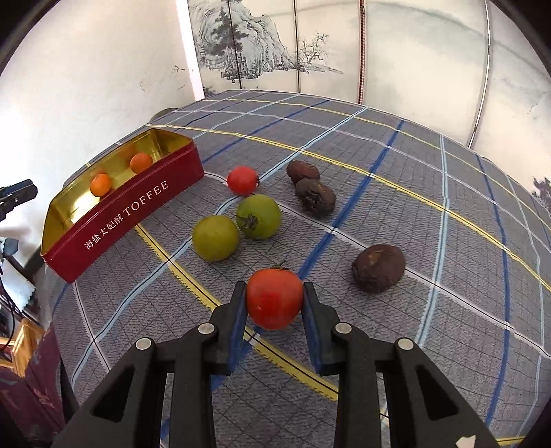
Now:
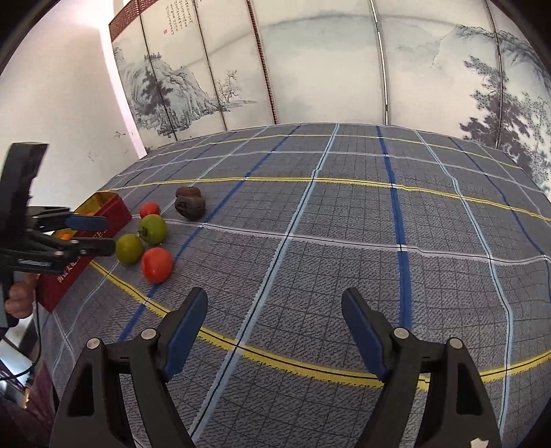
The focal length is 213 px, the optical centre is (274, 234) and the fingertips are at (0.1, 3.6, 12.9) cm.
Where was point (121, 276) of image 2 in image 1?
[195, 275]
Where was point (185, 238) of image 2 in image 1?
[311, 246]
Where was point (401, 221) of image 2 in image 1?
[508, 295]
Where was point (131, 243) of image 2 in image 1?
[223, 232]
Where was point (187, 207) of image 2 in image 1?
[319, 201]
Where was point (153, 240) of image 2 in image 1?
[257, 234]
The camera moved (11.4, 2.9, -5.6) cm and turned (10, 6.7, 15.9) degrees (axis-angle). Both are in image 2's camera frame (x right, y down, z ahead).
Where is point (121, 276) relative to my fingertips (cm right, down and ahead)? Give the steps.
Same point in image 1: (195, 275)
Lens distortion: too large to triangulate
Depth by eye ~ 19.8 cm
Right of the camera ~ -18.0 cm
Down from the camera ~ 5.0 cm
Offset = (right, down, depth) - fingertips = (-18.0, 5.0, 19.8) - (0.1, 3.6, 12.9) = (-18.1, 1.4, 6.9) cm
Between the fingers? no
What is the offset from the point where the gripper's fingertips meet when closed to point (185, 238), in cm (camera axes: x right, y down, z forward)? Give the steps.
Same point in image 1: (311, 246)
Lens distortion: small
Without the rotation = (311, 246) rotated by (-10, -6.7, -15.9) degrees = (294, 276)
Disparity in x = 294 - 185 = 109 px
Pixels from centre = 294 - 274 = 20 px
Depth = (focal length * move right - pixels from centre * move ahead) / disparity = (213 * 11.4 - 20 * (-5.6)) / 109 = (2428.2 - (-112)) / 109 = 2540.2 / 109 = 23.3 cm
Right of the camera ~ -10.4 cm
Down from the camera ~ 0.5 cm
Offset = (right, down, depth) - fingertips = (-10.4, 0.5, 23.3) - (0.1, 3.6, 12.9) = (-10.5, -3.1, 10.4) cm
Between the fingers? no
